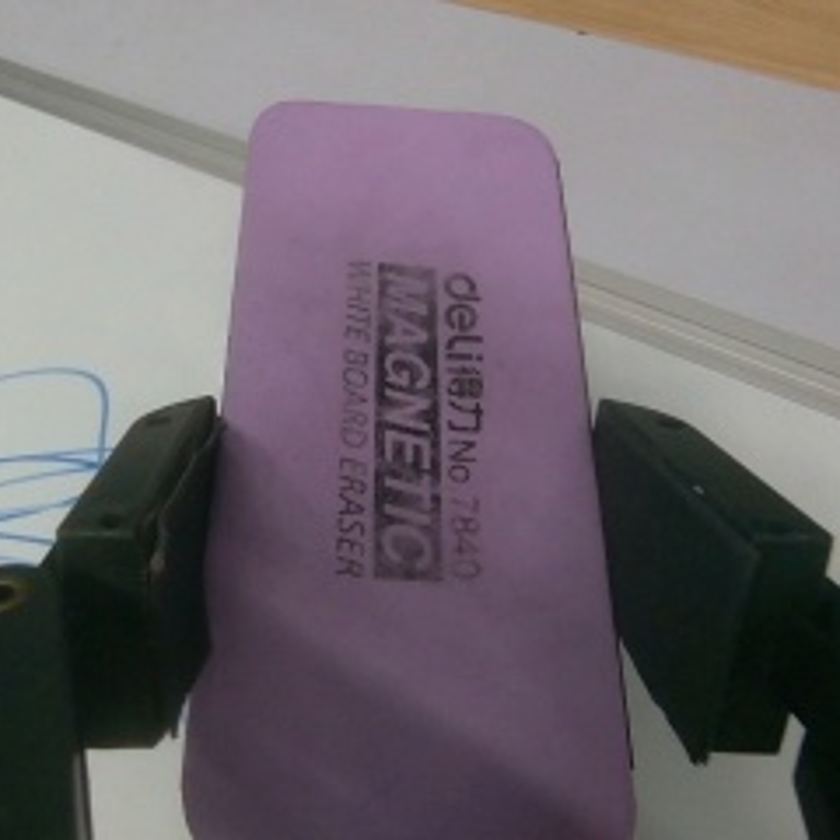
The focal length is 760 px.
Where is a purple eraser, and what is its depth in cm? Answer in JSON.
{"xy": [407, 715], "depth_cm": 8.2}
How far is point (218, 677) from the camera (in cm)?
8.5
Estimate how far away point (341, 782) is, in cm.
8.0
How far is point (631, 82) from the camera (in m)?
0.260
